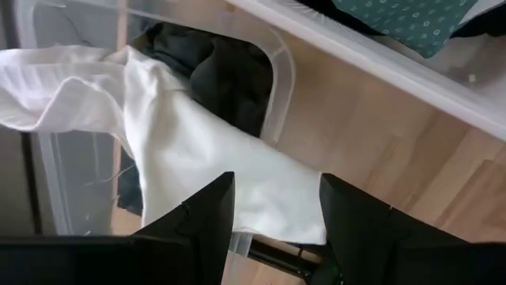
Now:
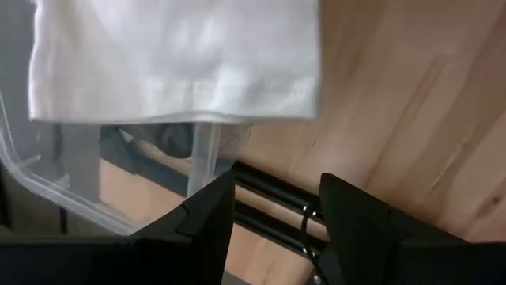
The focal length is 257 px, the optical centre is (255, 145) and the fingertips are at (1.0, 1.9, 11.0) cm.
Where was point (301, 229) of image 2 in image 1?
[297, 256]
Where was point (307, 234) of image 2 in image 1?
[302, 259]
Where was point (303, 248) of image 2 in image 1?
[298, 270]
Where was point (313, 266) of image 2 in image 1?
[305, 283]
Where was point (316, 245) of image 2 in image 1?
[308, 266]
